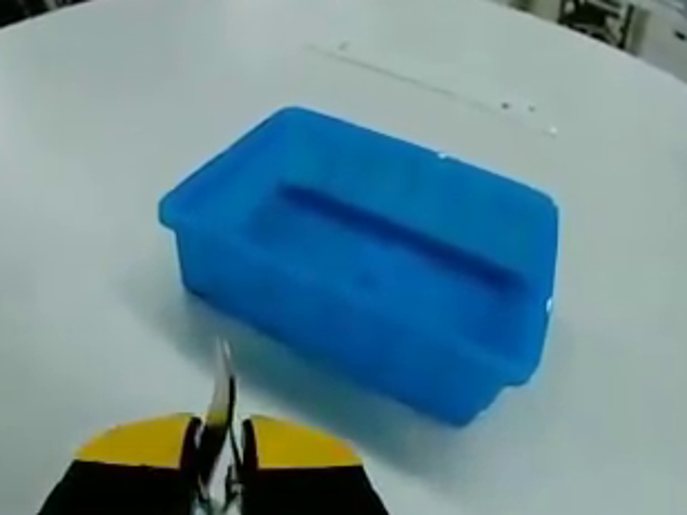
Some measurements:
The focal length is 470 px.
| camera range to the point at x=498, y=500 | 0.172 m |
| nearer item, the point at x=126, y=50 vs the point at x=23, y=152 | the point at x=23, y=152 |
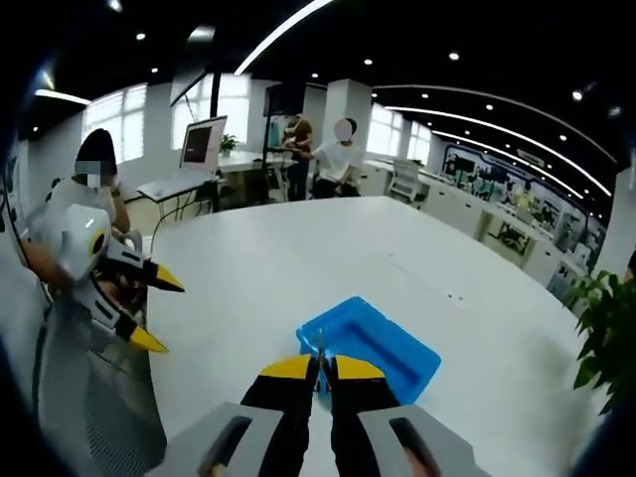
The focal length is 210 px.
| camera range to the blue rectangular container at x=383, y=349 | 0.289 m |
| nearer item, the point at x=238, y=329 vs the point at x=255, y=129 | the point at x=238, y=329 |
